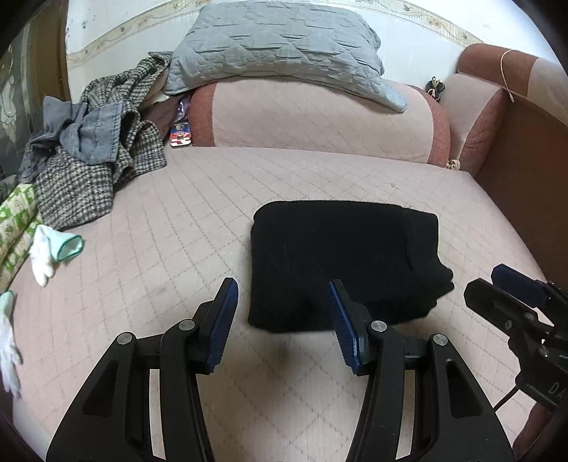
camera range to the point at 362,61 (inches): 15
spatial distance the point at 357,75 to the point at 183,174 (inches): 18
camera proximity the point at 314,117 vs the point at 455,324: point at 455,324
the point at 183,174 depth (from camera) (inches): 16
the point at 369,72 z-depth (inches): 15
